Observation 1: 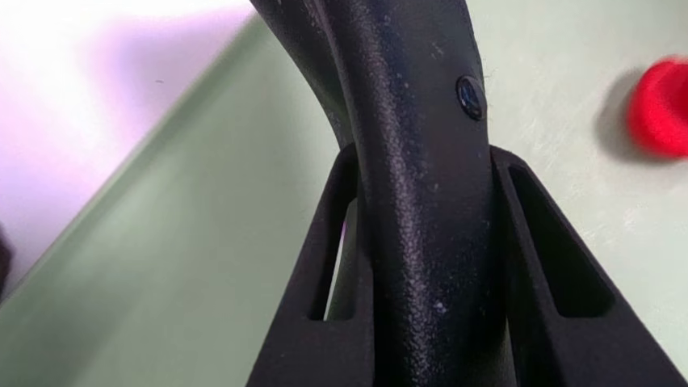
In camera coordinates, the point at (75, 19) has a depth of twenty-five centimetres.
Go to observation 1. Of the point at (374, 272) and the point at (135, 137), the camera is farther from the point at (135, 137).
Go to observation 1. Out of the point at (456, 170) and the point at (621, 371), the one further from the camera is the point at (456, 170).
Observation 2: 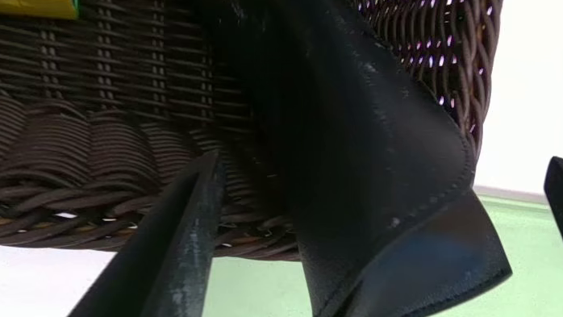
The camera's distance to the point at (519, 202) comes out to thirty-one centimetres.
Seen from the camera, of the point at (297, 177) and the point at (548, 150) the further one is the point at (548, 150).
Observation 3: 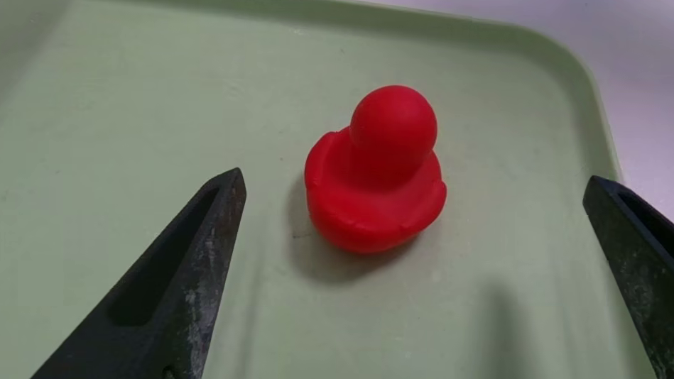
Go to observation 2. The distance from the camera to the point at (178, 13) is twenty-five centimetres.
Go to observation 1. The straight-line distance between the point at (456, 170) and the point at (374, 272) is two centimetres.
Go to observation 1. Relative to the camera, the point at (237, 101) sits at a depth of twenty-four centimetres.
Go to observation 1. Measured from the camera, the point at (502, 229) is ten centimetres away.
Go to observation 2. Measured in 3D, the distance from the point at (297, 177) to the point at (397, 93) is four centimetres.
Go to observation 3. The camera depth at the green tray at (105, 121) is eighteen centimetres.
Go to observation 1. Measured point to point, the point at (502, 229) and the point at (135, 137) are twenty centimetres apart.
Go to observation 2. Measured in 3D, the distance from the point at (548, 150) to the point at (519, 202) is four centimetres.
